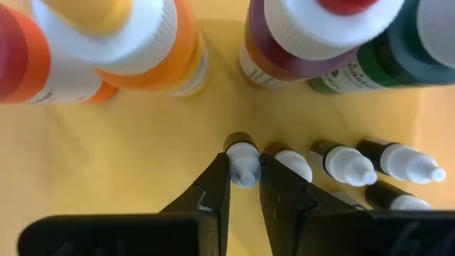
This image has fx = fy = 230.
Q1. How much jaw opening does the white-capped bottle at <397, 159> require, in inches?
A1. around 0.6 inches

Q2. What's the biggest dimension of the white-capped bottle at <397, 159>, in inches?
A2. around 1.8 inches

